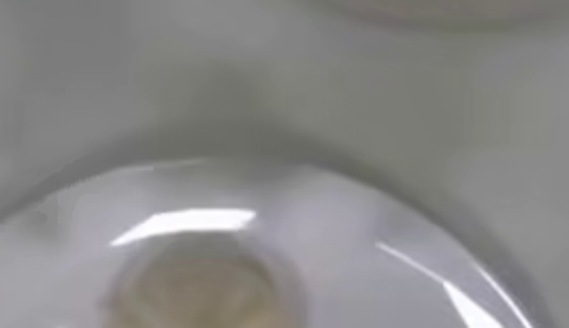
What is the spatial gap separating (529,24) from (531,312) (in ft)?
0.47

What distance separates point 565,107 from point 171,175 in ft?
0.65

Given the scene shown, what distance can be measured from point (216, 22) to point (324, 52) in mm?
55

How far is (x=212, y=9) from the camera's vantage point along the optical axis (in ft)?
1.15

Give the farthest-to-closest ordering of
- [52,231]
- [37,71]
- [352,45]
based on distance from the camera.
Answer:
[352,45] → [37,71] → [52,231]

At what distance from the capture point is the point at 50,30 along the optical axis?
33.4cm

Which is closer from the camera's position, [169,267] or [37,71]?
[169,267]

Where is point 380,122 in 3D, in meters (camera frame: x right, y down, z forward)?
(0.044, -0.019, 0.351)

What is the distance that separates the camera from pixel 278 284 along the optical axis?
31.0 centimetres

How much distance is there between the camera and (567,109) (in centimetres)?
37.0

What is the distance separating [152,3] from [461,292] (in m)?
0.20

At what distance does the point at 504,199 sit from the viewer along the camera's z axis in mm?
352

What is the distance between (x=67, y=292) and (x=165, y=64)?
0.390 ft

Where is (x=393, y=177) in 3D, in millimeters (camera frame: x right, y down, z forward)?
(50, 7, 345)

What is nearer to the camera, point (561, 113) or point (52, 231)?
point (52, 231)

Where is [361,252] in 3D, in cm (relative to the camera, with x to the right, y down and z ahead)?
(3.2, 3.9, 31.4)

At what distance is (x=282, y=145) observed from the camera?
339 mm

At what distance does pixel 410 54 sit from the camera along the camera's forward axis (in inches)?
14.29

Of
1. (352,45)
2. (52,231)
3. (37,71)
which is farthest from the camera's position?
(352,45)

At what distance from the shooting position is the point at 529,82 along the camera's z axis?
0.37 meters

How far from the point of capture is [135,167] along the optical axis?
11.67 inches

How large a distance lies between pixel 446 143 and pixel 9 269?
0.693ft
